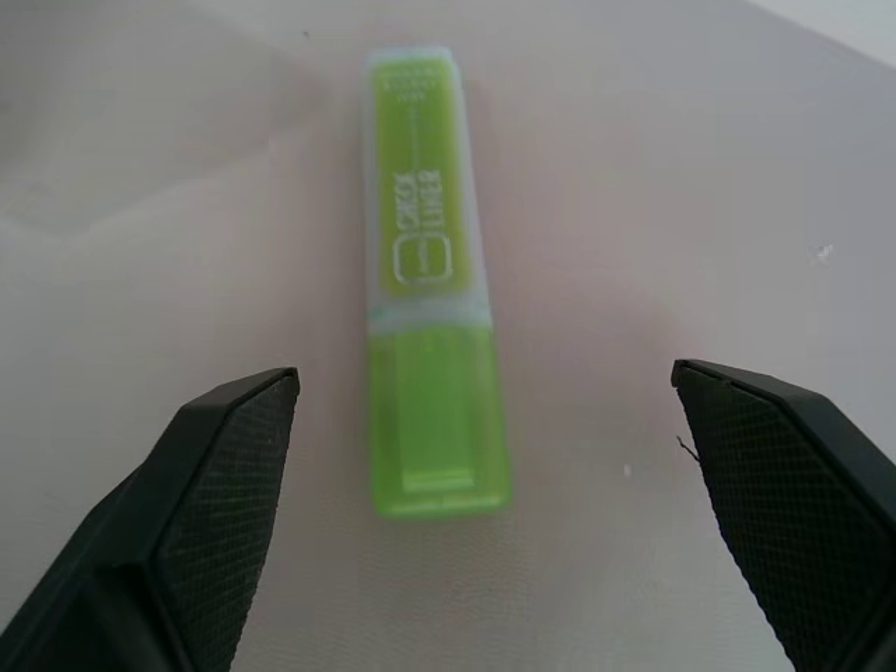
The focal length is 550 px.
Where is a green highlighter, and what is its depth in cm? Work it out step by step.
Position in the image: (427, 287)
Edges: (368, 286), (485, 278)
Apparent size = sqrt((485 - 368)^2 + (286 - 278)^2) = 117 px
Physical size: about 2.5 cm
Depth = focal length * physical size / apparent size = 550 * 2.5 / 117 = 11.8 cm
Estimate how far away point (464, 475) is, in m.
0.099
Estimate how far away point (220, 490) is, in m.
0.067
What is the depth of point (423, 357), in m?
0.109
